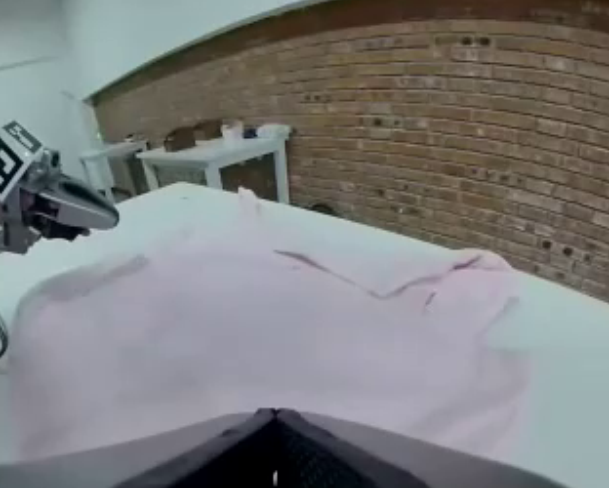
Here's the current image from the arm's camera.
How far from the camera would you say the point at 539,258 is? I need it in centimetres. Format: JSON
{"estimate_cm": 112.4}

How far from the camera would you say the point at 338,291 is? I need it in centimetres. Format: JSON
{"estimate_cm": 33.6}

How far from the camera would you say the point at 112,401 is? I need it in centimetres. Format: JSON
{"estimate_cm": 20.9}

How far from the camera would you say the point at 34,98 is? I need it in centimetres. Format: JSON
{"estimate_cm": 272.2}

